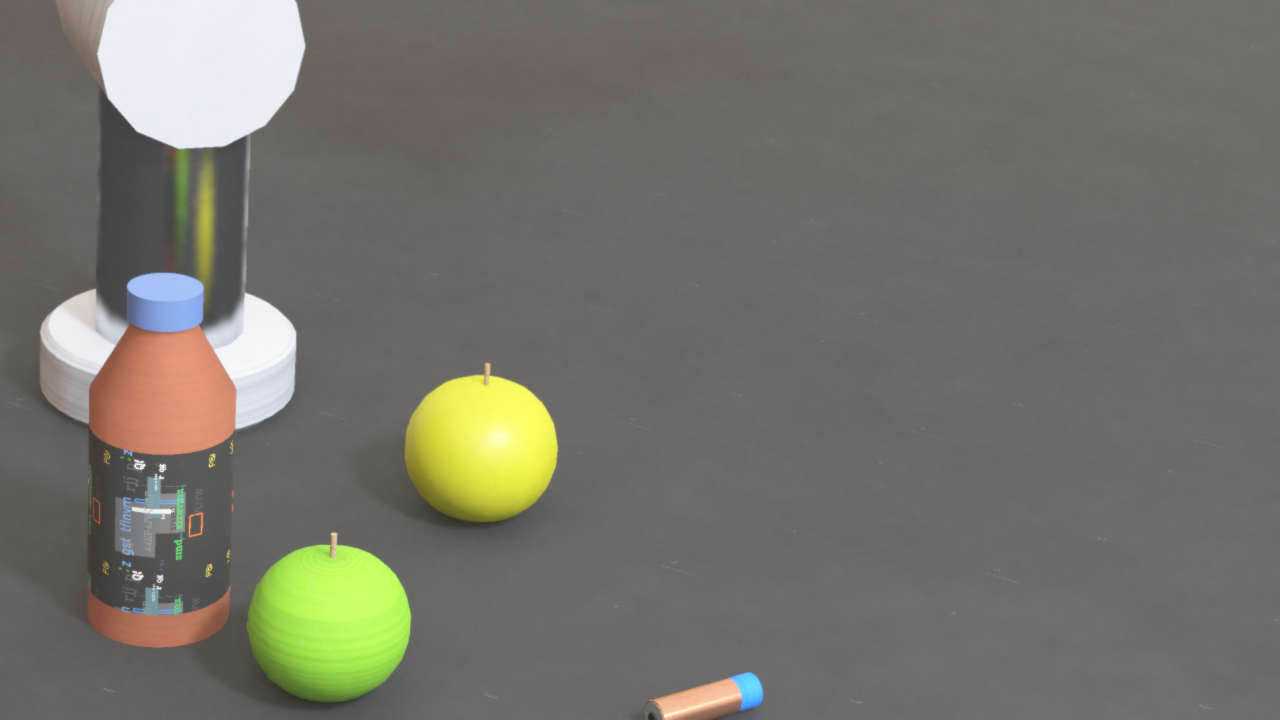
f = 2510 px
camera-to-pixel (170, 173) minus camera-to-battery near (708, 700) in m? Tell me briefly.
About 0.17 meters.
Is the bottle near (161, 473) more in the foreground than pixel (1007, 461)? Reply YES or NO.
YES.
How far away does pixel (878, 515) sit from the point where this was shot in m? Tell me briefly.
That's 1.21 meters.
Can you tell how far pixel (839, 449) is from the camera in m? Tell me briefly.
Estimated at 1.27 meters.
Between the bottle near (161, 473) and the battery near (708, 700), what's the distance in m? Tell me briefly.
Roughly 0.24 meters in a straight line.
What depth does the camera see pixel (66, 364) at in m? Tell me briefly.
It's 1.21 meters away.
Is pixel (579, 182) less than 2.9 meters out from the lens? Reply YES or NO.
YES.
how far away is pixel (1007, 461) from pixel (839, 449)
Use m. Tell me briefly.
Roughly 0.09 meters.
